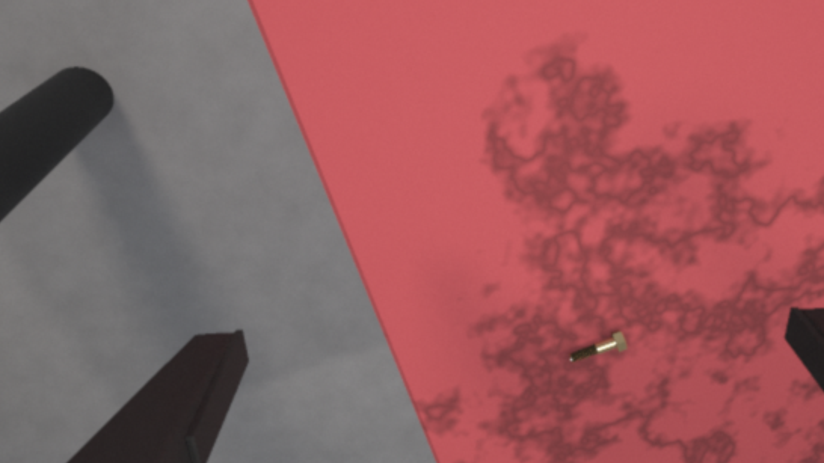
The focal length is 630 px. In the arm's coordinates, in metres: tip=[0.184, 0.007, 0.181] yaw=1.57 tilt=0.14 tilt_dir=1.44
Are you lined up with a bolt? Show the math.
Bolt: at (601, 347)
Spot straight below the gripper: (439, 113)
Error right in the image ≈ 0.064 m
Error up in the image ≈ -0.112 m
Image right, in the arm's axes = (cos(yaw), sin(yaw)) = (cos(1.57), sin(1.57)) = (0.001, 1.000)
Image up, in the arm's axes = (-sin(yaw), cos(yaw)) = (-1.000, 0.001)
Move = error right · image right + error up · image up = 0.064 · (0.001, 1.000) + (-0.112) · (-1.000, 0.001) = (0.112, 0.064) m
New position = tip + move = (0.184, 0.007) + (0.112, 0.064) = (0.296, 0.071) m
Length of the move = √(0.112² + 0.064²) = 0.129 m
Lined up (within 0.02 m)? 0.129 ≥ 0.02, so no
